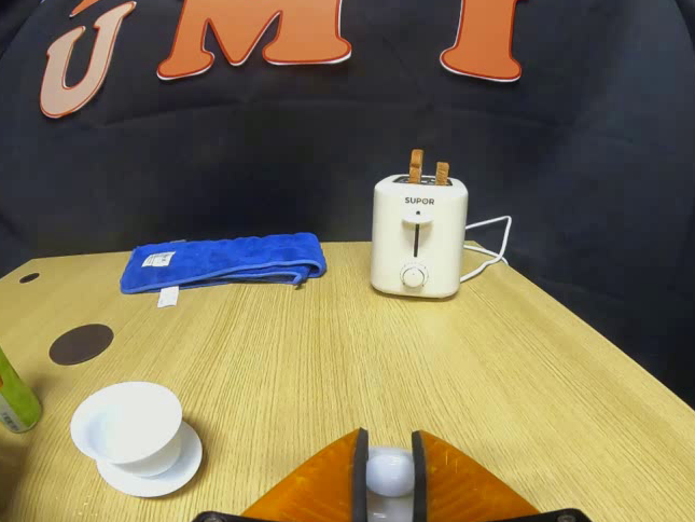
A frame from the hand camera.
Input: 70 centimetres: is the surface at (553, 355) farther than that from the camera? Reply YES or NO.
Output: NO
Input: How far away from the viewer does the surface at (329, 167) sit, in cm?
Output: Maybe 66.0 centimetres.
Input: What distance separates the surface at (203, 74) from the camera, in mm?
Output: Approximately 546 millimetres.
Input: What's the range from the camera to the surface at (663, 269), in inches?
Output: 21.2 inches or so.
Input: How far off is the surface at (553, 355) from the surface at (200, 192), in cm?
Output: Close to 69.2 centimetres.
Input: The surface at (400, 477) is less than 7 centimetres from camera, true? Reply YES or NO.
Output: NO
